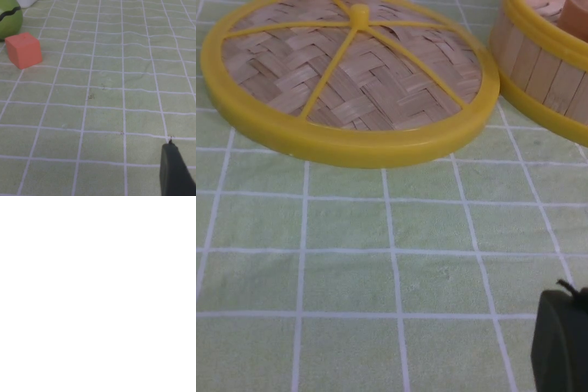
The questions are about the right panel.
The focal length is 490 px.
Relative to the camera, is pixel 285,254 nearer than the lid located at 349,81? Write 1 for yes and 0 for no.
1

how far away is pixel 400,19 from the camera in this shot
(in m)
The camera is 0.395 m from pixel 400,19.

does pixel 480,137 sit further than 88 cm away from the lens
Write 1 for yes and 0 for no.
0

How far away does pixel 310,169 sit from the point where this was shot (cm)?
About 30.4 cm.

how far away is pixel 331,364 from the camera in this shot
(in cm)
21.7 cm.

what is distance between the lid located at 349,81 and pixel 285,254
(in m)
That's roughly 0.136 m.

